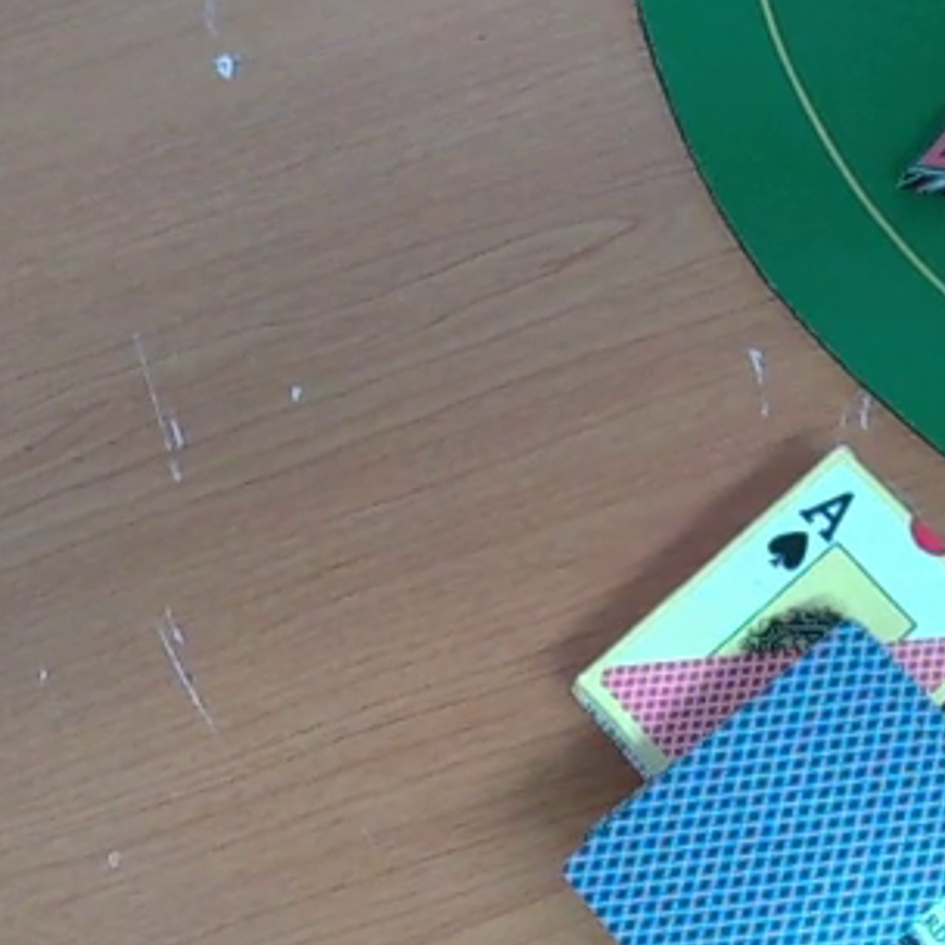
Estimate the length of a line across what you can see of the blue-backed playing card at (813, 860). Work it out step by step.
Real span ≈ 6.0 cm
Edges: (710, 738), (885, 944)
Span in the image = √((885 − 710)² + (944 − 738)²) = 270 px
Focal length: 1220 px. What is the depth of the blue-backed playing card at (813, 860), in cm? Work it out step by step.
Distance = focal length × real span / span in the image = 1220 × 6.0 / 270 = 27.1 cm
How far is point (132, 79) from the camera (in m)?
0.363
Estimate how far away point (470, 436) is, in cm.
33.7
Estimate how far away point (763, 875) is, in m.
0.276
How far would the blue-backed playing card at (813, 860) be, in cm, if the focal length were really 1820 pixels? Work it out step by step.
Distance = focal length × real span / span in the image = 1820 × 6.0 / 270 = 40.4 cm
